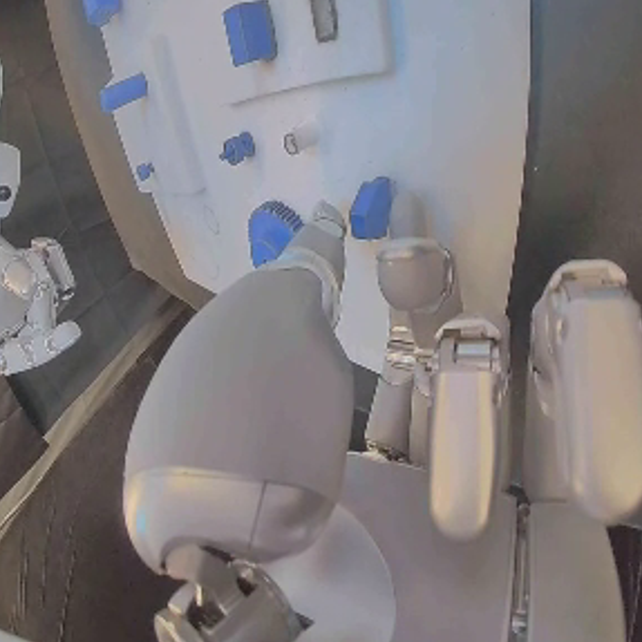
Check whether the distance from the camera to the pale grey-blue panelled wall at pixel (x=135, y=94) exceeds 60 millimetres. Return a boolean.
Not in view.
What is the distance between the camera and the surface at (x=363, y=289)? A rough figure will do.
187 millimetres.
